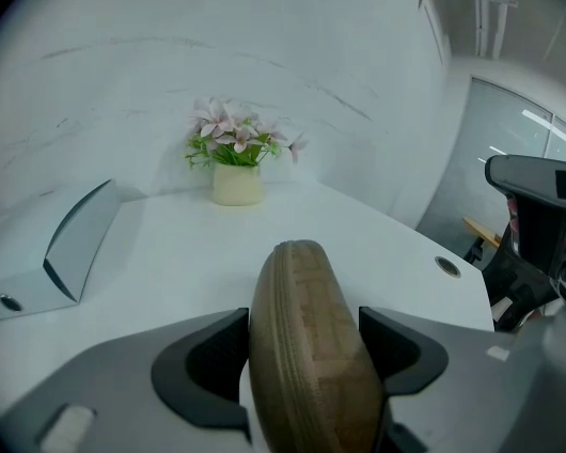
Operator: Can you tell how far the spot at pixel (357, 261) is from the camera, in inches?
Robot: 8.5 in
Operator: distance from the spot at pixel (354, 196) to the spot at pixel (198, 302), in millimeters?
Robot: 838 mm
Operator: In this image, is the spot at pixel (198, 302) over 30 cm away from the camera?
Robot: no
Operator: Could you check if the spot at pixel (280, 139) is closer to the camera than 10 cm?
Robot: no
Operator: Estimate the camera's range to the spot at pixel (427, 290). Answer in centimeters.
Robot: 17.1 cm
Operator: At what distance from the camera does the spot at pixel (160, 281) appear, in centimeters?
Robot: 14.5 cm
